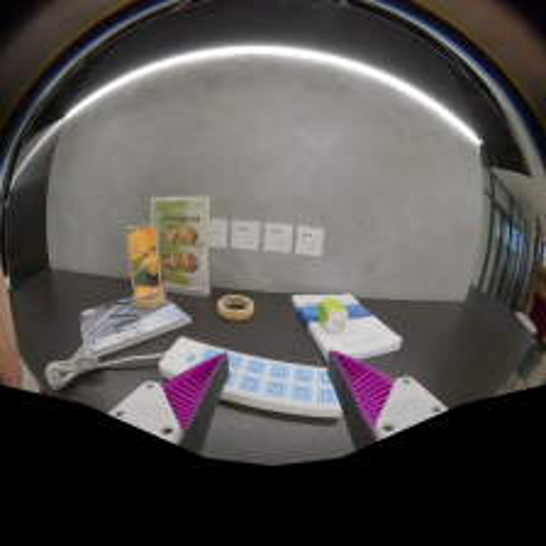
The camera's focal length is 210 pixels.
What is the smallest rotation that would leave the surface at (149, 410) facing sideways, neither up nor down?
72 deg.
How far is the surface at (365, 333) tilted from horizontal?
1 deg.
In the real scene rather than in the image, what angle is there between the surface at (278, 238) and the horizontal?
88 deg.
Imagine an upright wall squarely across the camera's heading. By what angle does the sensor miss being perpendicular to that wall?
71 deg.
